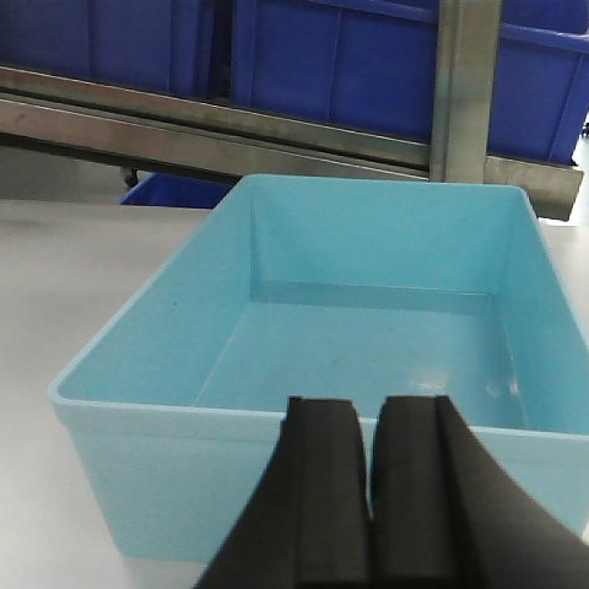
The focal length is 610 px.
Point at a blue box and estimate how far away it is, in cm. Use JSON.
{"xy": [354, 246], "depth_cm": 54.5}
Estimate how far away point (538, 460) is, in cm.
25.2
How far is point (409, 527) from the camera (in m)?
0.08
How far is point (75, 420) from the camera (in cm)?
26.4
